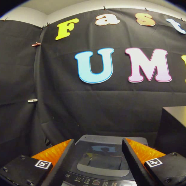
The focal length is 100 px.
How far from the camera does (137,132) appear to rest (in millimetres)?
303

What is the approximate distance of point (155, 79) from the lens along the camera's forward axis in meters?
0.273

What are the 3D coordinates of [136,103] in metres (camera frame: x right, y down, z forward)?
(0.145, 0.040, 0.300)

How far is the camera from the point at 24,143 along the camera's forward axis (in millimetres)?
312

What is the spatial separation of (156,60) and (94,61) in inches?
8.74

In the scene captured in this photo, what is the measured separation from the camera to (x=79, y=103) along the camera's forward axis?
1.207 feet

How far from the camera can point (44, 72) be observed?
0.417 m

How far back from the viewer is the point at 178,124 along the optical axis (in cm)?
8.5

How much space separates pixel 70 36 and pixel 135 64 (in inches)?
12.59

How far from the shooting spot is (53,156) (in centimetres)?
8.0

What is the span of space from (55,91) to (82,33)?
1.036 feet

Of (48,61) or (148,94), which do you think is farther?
(48,61)

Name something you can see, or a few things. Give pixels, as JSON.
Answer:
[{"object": "black cloth wall", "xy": [4, 109]}, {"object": "washing machine", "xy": [102, 168]}, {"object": "control panel", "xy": [99, 184]}]

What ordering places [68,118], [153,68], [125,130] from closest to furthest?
[153,68] → [125,130] → [68,118]

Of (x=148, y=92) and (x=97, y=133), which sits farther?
(x=97, y=133)

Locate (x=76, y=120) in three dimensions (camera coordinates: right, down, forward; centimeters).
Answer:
(-7.1, 12.6, 38.0)

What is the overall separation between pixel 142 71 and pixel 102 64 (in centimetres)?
13.8

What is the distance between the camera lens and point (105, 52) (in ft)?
1.062
